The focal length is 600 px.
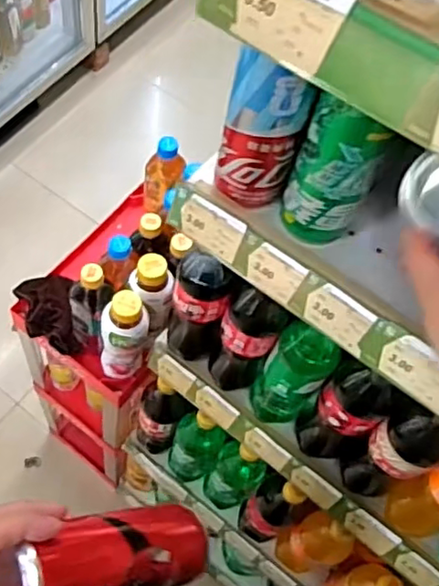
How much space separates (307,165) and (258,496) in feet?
1.91

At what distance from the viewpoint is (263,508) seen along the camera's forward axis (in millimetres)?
863

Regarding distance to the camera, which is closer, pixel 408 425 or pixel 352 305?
pixel 352 305

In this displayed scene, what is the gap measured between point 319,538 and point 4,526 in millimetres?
602

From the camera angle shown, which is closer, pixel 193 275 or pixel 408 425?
pixel 408 425

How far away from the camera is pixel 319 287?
48.6 cm

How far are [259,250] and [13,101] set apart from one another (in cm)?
190.0

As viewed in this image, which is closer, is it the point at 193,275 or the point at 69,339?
the point at 193,275

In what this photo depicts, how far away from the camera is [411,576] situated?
2.360 feet

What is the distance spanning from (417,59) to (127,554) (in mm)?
308

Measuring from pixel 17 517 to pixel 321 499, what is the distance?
0.51 meters

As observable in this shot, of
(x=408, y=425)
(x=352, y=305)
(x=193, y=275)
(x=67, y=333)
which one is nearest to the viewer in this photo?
(x=352, y=305)

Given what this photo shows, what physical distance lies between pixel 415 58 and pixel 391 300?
0.680 ft

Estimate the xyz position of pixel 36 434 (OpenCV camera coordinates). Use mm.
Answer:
(-499, 389, 1574)

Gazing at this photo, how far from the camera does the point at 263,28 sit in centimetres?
34.6

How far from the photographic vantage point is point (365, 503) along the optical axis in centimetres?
72.2

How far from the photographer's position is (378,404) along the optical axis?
1.979ft

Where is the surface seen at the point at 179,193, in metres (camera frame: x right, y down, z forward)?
(-0.036, -0.083, 0.518)

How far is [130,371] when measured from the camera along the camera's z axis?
0.93 metres

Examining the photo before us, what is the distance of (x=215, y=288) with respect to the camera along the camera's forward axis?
25.67 inches

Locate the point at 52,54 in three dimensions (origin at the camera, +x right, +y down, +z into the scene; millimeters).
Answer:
(-619, -871, 2211)

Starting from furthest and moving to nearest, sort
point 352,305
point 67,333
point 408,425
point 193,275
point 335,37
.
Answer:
point 67,333
point 193,275
point 408,425
point 352,305
point 335,37

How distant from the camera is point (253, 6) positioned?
342 millimetres
